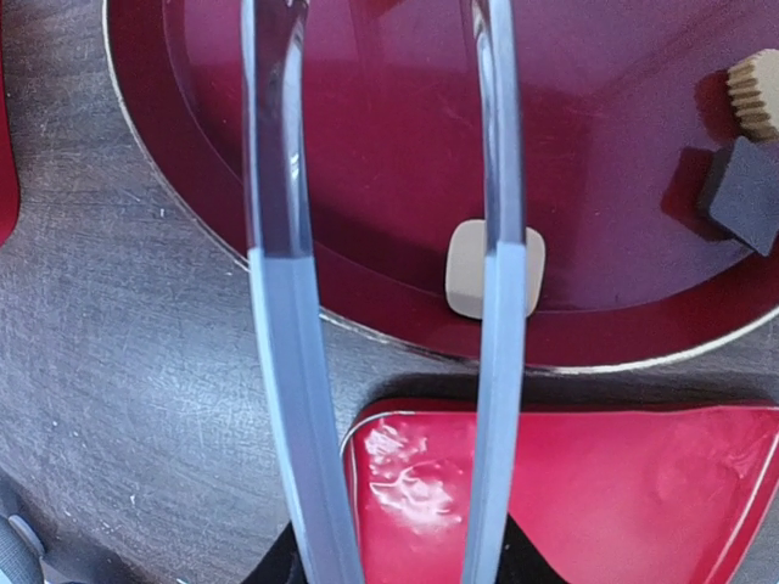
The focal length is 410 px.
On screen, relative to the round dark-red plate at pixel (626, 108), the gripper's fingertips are lower.
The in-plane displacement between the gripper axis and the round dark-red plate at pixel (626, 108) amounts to 2.7 inches right and 3.8 inches up.
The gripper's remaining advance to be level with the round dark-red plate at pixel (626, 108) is 2.2 inches.
